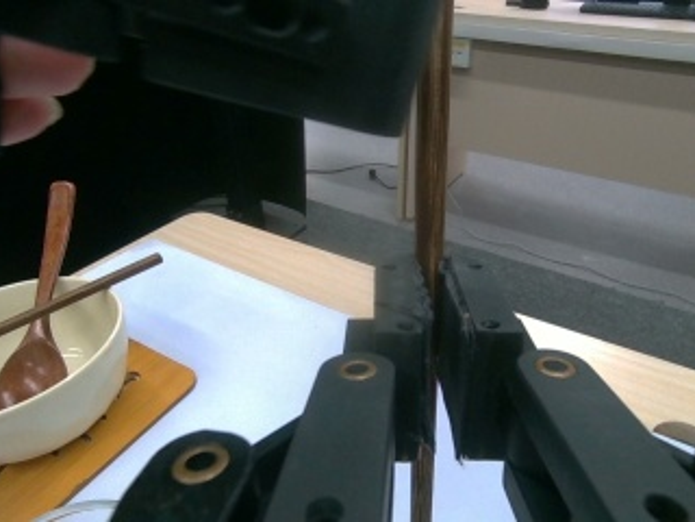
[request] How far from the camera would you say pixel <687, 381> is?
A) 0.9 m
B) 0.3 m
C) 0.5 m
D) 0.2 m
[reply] B)
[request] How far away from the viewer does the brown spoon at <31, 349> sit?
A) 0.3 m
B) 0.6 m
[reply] A)
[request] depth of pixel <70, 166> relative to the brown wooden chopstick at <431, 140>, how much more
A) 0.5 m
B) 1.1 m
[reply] B)
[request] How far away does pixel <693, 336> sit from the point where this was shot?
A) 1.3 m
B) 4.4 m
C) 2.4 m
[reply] A)
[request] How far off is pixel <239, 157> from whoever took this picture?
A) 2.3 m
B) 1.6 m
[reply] B)
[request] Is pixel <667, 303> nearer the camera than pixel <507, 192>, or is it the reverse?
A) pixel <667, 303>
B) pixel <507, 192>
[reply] A)
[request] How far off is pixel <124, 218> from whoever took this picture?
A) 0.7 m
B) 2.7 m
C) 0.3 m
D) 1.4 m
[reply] D)
